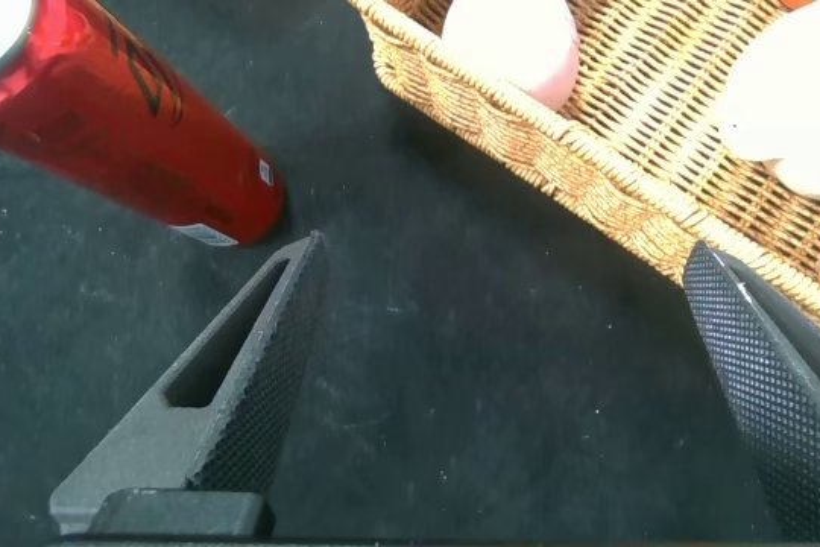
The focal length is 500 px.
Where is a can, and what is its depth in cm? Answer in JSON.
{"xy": [131, 129], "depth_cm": 15.8}
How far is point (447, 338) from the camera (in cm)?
24.0
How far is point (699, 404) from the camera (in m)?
0.224
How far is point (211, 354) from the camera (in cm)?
8.5
